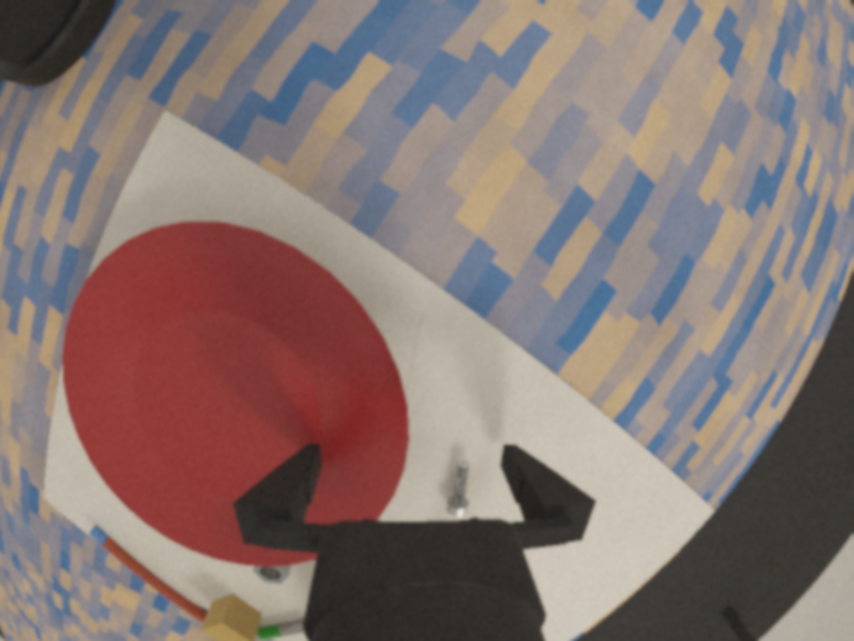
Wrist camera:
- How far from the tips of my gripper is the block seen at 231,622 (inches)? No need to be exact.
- Close to 7 inches.
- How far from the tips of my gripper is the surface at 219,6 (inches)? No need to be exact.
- Close to 9 inches.
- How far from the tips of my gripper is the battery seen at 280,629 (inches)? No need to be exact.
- Close to 7 inches.
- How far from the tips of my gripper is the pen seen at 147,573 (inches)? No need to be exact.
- Close to 8 inches.
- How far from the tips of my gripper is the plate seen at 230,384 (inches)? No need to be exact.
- Close to 3 inches.
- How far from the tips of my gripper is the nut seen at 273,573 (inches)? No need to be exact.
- Close to 5 inches.
